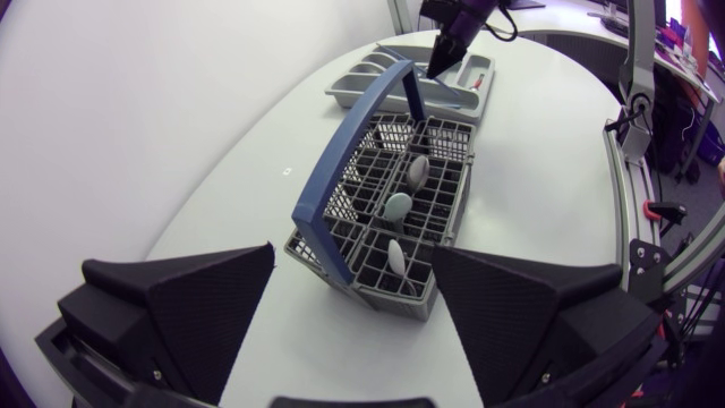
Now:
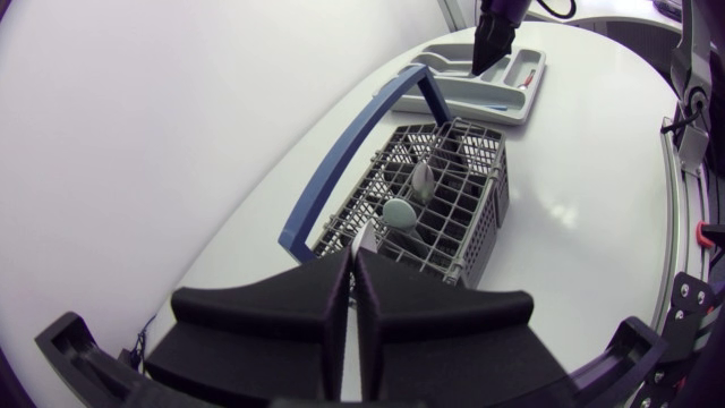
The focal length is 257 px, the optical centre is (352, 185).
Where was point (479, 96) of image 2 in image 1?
[435, 96]
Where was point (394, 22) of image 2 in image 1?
[342, 21]
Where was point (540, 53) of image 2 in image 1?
[490, 60]
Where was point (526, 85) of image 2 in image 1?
[476, 87]
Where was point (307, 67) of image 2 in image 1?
[256, 60]
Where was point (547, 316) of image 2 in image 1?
hidden
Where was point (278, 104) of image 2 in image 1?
[224, 97]
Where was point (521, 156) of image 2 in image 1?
[477, 150]
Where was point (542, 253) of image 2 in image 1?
[507, 232]
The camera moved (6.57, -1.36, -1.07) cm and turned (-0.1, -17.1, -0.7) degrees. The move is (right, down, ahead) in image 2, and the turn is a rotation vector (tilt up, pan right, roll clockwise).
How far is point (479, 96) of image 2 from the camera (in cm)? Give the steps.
Match in image 1: (435, 96)
Lens distortion: too large to triangulate
Depth ≈ 45.8 cm
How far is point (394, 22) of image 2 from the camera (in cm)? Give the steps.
Match in image 1: (342, 21)
Lens distortion: too large to triangulate
Depth ≈ 90.4 cm
